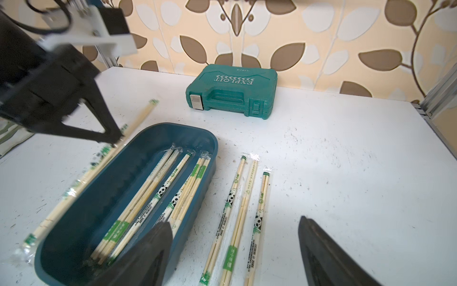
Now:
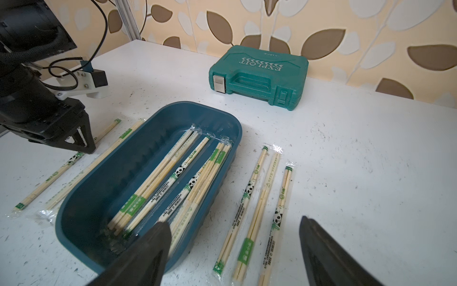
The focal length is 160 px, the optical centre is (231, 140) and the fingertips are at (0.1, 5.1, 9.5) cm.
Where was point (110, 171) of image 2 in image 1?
[90, 200]
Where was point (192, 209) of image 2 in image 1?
[177, 226]
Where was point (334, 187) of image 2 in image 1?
[308, 185]
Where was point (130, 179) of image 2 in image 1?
[113, 206]
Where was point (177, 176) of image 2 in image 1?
[160, 196]
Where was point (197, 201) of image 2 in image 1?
[181, 217]
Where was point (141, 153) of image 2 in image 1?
[122, 178]
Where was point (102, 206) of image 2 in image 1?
[84, 236]
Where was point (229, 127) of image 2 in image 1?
[206, 142]
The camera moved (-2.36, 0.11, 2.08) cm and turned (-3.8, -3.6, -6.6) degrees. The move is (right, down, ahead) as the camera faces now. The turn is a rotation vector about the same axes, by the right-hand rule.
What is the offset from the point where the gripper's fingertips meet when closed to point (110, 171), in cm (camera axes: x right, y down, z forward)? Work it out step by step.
In image 1: (90, 200)
Lens distortion: small
Corrected for the turn = (90, 200) rotated by (3.8, 3.6, 6.6) degrees = (104, 171)
Shift in x = 104 - 110 = -6 px, too small to triangulate
Estimated depth ~ 23.9 cm
Right of the camera ~ -18.2 cm
Down from the camera ~ 4.2 cm
From the fingertips = (right, down, depth) - fingertips = (-18.2, 4.2, 23.9) - (0.1, 5.1, 9.5) = (-18.3, -0.9, 14.4) cm
If I closed now, would that point be between the fingertips? no
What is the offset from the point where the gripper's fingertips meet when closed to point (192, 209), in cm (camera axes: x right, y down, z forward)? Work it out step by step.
In image 1: (177, 226)
Lens distortion: small
Corrected for the turn = (177, 226) rotated by (3.8, 3.6, 6.6) degrees = (181, 205)
Shift in x = 181 - 192 = -11 px
Pixels from centre = 181 - 231 = -50 px
Depth = (focal length * move right - pixels from centre * move ahead) / shift = (160 * (-2.36) - (-50) * 2.08) / (-11) = (-377.6 - (-104)) / (-11) = -273.6 / (-11) = 24.9 cm
Right of the camera ~ -6.0 cm
Down from the camera ~ 10.0 cm
From the fingertips = (right, down, depth) - fingertips = (-6.0, 10.0, 24.9) - (0.1, 5.1, 9.5) = (-6.1, 4.9, 15.4) cm
If I closed now, would that point be between the fingertips? no
